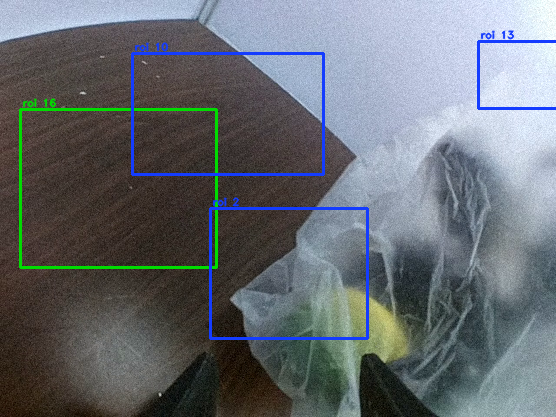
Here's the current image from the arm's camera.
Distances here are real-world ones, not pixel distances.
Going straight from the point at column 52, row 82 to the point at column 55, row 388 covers 290 mm.
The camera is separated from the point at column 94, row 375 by 134 mm.
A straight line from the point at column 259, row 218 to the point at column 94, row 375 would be 200 mm long.
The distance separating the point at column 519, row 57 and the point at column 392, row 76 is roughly 232 mm.
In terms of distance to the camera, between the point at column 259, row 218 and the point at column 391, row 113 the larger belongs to the point at column 391, row 113.
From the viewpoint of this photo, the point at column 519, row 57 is 319 mm away.
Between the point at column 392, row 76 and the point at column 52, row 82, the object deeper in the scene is the point at column 392, row 76.
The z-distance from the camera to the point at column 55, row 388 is 115 mm.
